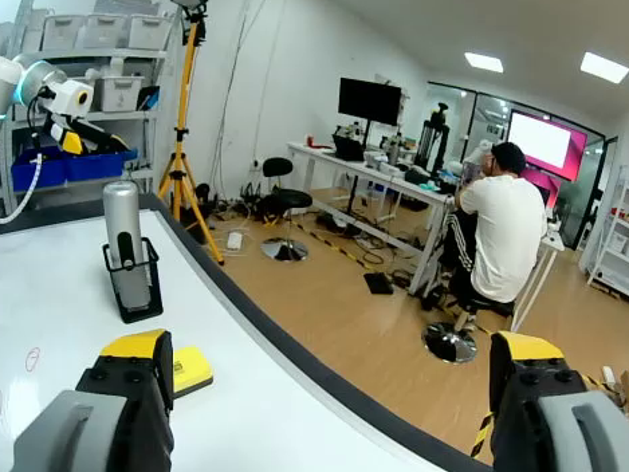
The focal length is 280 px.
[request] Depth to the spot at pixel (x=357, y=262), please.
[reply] ~227.7 cm
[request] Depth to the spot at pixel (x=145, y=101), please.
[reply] ~156.3 cm
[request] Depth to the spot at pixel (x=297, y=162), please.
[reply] ~333.7 cm
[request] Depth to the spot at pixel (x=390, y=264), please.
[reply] ~231.4 cm
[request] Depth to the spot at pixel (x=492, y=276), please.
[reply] ~111.4 cm
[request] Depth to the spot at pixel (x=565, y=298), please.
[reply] ~210.0 cm
